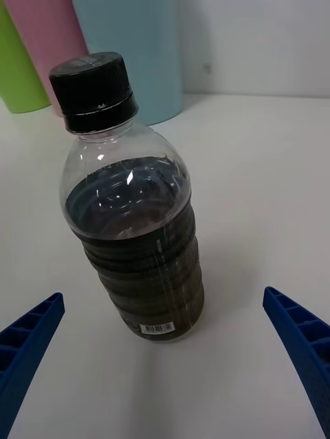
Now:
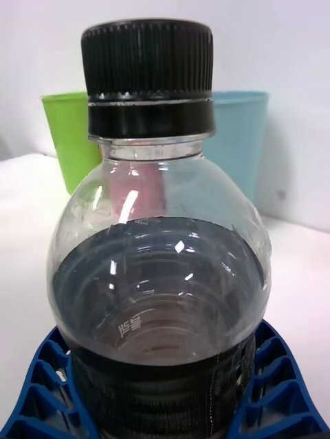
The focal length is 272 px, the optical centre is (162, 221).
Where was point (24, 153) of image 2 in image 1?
out of view
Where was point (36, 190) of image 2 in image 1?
out of view
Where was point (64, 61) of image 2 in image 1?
out of view
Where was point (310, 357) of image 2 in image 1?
[222, 173]
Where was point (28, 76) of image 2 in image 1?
out of view
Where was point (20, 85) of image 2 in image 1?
out of view
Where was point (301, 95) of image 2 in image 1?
out of view
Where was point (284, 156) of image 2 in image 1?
[201, 26]
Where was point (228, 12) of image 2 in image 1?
out of view
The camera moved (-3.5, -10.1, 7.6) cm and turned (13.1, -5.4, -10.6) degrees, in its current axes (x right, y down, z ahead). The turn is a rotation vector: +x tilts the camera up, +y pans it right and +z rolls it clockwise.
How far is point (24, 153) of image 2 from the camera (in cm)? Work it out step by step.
Same point in image 1: out of view, so can't triangulate
Depth ≈ 112.4 cm
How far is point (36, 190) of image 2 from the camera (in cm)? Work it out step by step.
Same point in image 1: out of view, so can't triangulate
Depth ≈ 70.7 cm
